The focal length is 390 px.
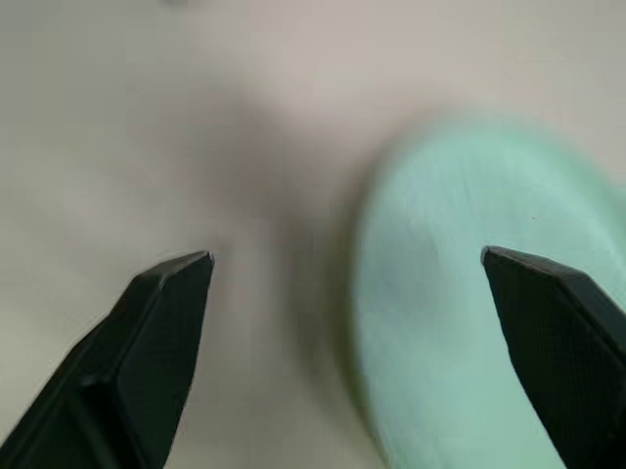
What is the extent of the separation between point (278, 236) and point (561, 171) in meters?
0.17

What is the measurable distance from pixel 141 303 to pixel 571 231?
21.8 centimetres

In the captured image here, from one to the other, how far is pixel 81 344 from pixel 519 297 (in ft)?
0.29

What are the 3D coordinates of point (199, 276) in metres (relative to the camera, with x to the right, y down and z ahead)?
(-0.026, 0.010, 0.092)

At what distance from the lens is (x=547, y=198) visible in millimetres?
203

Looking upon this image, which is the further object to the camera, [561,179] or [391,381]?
[561,179]

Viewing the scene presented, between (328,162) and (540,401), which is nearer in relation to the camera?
(540,401)

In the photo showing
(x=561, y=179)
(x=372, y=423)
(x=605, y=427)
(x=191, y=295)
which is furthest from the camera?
(x=561, y=179)

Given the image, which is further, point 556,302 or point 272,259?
point 272,259

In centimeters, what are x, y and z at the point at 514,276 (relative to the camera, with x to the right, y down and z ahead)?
(4.7, 1.0, 8.8)

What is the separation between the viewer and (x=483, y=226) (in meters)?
0.18

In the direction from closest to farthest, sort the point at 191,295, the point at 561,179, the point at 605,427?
the point at 605,427
the point at 191,295
the point at 561,179

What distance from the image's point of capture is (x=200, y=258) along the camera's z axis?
93 mm

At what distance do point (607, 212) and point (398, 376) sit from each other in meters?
0.17

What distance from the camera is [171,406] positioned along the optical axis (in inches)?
2.89

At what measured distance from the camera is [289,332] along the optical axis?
0.13 m

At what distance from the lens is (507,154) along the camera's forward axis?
0.20 metres

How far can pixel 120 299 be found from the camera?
7.0cm

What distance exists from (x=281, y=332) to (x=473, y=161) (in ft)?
0.41

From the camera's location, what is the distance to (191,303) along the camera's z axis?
8.6cm

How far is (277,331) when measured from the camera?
0.13 m

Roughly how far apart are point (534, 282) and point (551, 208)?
0.15m

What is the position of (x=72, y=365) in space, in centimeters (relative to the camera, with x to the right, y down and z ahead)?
(-3.7, 2.1, 5.9)
